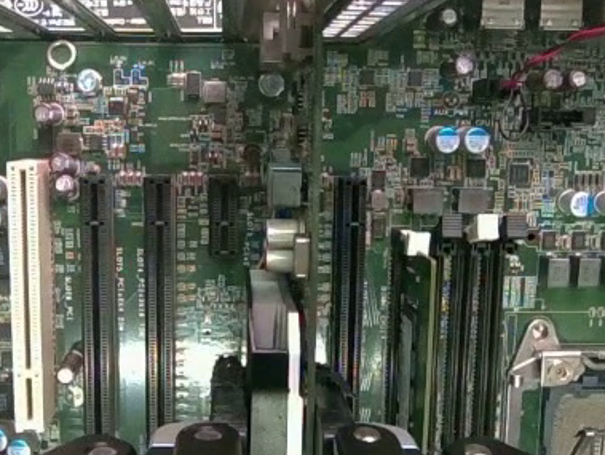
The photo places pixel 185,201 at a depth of 203 mm.
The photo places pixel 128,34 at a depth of 187 mm.
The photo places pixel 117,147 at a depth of 198 mm.
